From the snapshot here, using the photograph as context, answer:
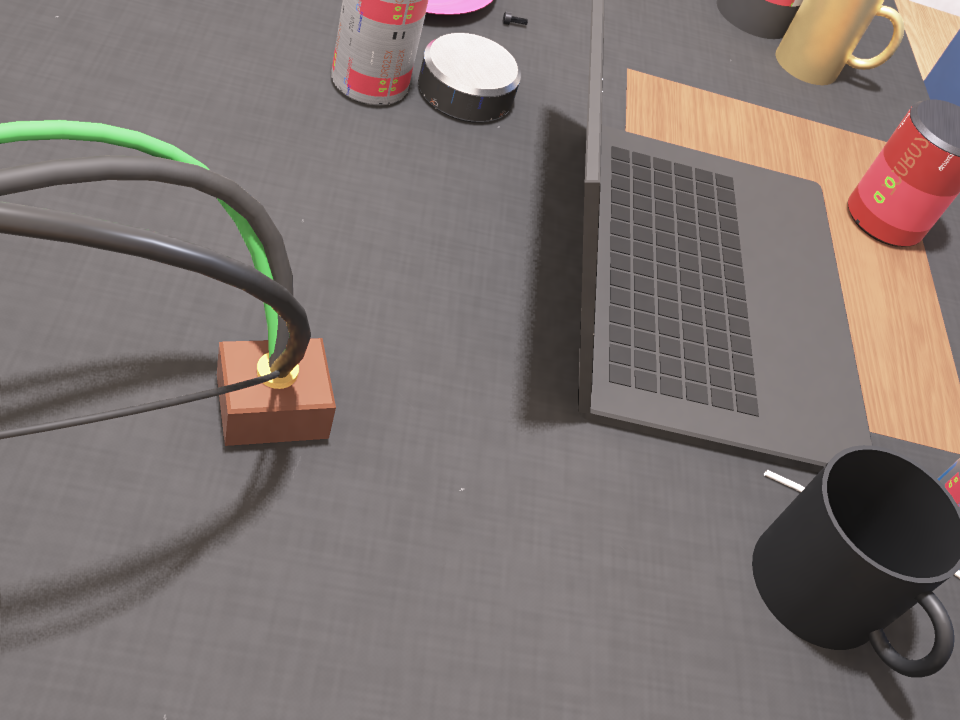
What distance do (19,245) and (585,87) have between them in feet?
1.695

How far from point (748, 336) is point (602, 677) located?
30.4cm

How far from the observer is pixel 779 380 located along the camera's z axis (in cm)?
74.6

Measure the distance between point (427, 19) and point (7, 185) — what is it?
0.559 metres

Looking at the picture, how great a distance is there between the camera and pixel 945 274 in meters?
0.897

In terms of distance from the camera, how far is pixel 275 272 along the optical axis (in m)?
0.581

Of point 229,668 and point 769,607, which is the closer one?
point 229,668

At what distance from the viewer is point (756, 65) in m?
1.043

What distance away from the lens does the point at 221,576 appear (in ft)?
1.840

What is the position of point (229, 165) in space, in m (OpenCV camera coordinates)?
(-0.188, -0.146, 0.764)

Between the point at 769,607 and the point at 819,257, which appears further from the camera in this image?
the point at 819,257

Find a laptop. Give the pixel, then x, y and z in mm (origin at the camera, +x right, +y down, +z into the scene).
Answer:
[710,300], at (177, -46, 781)

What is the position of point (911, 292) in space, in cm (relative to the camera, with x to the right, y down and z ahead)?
(36.9, -5.8, 86.9)

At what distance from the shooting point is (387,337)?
27.43 inches

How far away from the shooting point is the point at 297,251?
72.6 cm

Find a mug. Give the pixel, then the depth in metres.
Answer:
(846, 581), 0.577 metres

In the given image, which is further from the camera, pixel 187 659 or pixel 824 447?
pixel 824 447

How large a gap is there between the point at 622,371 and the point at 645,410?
3.4 centimetres

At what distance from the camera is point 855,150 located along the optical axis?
0.987 m
